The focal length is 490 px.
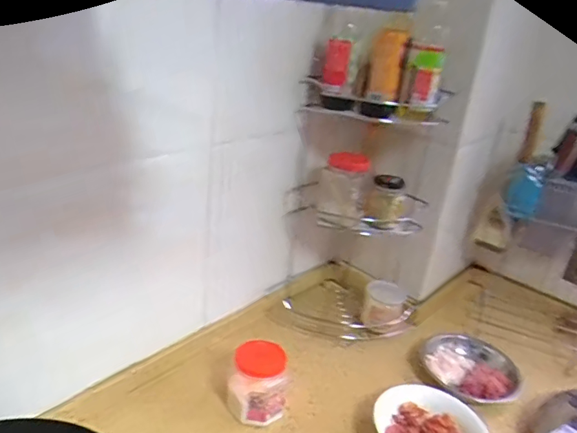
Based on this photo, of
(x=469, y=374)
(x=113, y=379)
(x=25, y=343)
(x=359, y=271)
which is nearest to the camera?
(x=25, y=343)

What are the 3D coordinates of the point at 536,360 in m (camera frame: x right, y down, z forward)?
(0.568, 0.329, 1.125)

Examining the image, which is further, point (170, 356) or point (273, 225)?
point (273, 225)

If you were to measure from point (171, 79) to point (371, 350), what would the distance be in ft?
2.318

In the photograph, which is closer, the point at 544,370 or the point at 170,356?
the point at 170,356

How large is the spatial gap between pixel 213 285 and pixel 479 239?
2.405ft

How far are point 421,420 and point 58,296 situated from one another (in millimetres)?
651

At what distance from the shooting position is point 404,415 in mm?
885

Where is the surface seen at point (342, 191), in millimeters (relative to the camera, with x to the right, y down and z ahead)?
(111, -52, 1020)

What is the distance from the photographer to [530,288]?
1.358m

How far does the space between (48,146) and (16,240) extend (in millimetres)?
145

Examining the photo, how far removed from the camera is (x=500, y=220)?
115.0 centimetres

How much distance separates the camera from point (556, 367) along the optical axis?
1119mm

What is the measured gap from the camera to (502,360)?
1.062 metres

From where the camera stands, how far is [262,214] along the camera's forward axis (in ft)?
3.616

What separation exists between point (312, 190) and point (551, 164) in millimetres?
574

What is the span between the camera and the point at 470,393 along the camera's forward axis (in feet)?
3.217

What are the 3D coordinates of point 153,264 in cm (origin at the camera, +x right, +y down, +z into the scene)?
(-23.5, 8.3, 85.6)

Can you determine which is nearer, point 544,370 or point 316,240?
point 544,370

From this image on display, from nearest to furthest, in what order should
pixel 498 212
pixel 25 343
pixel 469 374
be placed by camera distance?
1. pixel 25 343
2. pixel 469 374
3. pixel 498 212

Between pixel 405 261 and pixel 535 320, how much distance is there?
0.378 metres

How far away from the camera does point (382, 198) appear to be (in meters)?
1.021

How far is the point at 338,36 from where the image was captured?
37.39 inches
